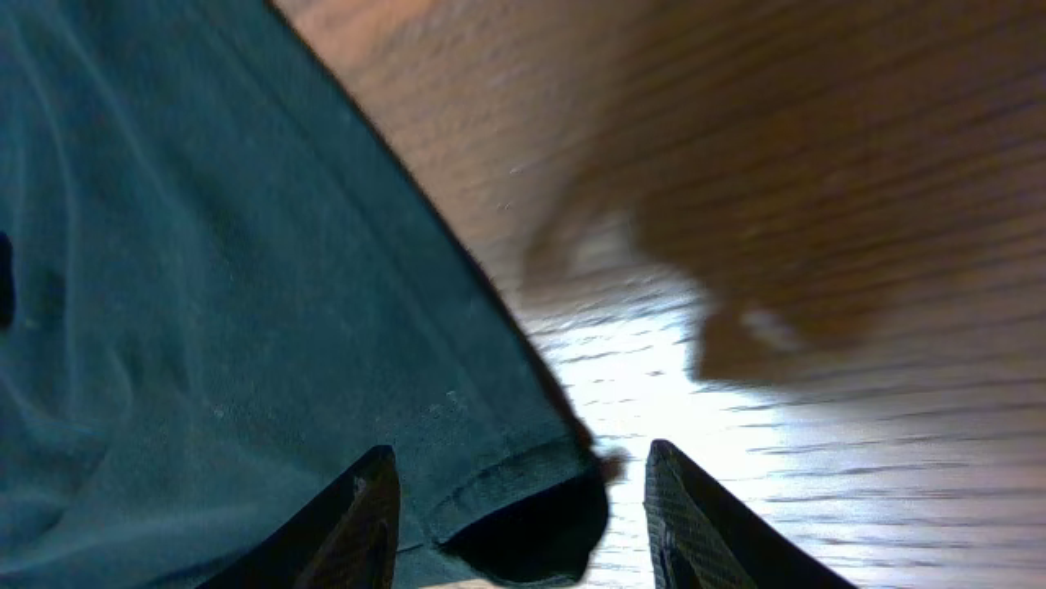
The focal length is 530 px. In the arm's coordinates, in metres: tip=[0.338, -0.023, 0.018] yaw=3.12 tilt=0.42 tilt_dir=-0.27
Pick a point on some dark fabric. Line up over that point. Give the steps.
Dark fabric: pixel (259, 329)
Where the gripper would land: (576, 398)
Offset right in the picture: about -0.104 m
Offset up in the picture: about -0.001 m
Picture right, in the arm's axes = (cos(yaw), sin(yaw)) = (cos(3.12), sin(3.12)) = (-1.000, 0.022)
Picture up, in the arm's axes = (-sin(yaw), cos(yaw)) = (-0.022, -1.000)
Move = offset right * picture right + offset up * picture up = -0.104 * (-1.000, 0.022) + (-0.001) * (-0.022, -1.000) = (0.104, -0.001) m
New position = tip + move = (0.338, -0.023) + (0.104, -0.001) = (0.442, -0.024) m
Distance to move = sqrt(0.104^2 + (-0.001)^2) = 0.104 m
Already lined up (within 0.02 m)? 0.104 >= 0.02, so no
